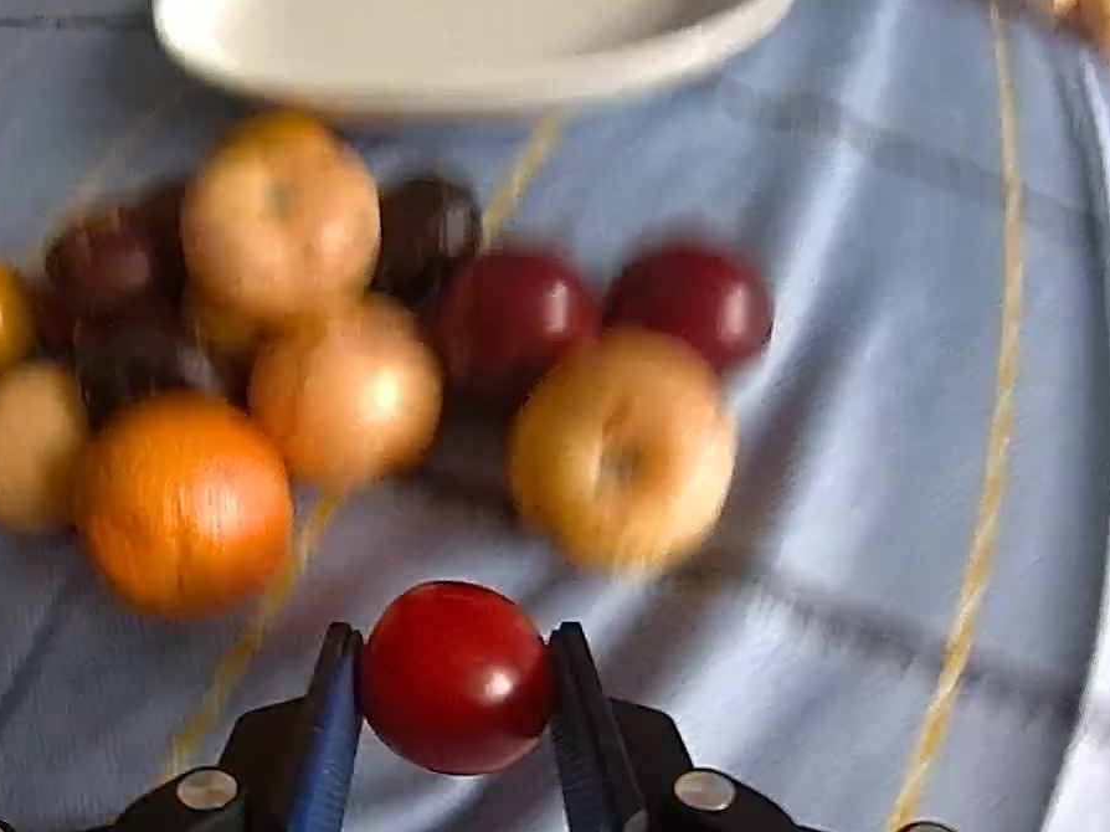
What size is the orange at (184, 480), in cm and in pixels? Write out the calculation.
Actual span: about 4.6 cm
Edge pixels: (184, 393), (184, 615)
Span in the image = 615 - 393 = 222 px
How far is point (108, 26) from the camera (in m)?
0.318
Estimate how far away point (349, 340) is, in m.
0.160
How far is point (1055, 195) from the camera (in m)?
0.192
